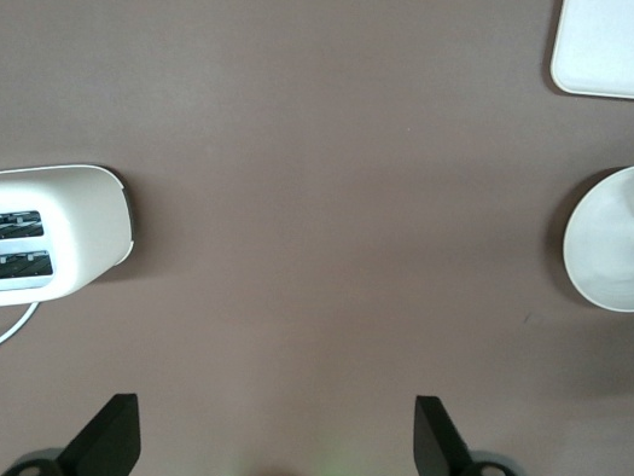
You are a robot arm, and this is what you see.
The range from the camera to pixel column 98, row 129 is 23.4 inches.
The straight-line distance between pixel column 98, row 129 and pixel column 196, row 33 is 6.9 inches.
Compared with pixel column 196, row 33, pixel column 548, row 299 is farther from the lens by 3.7 inches.
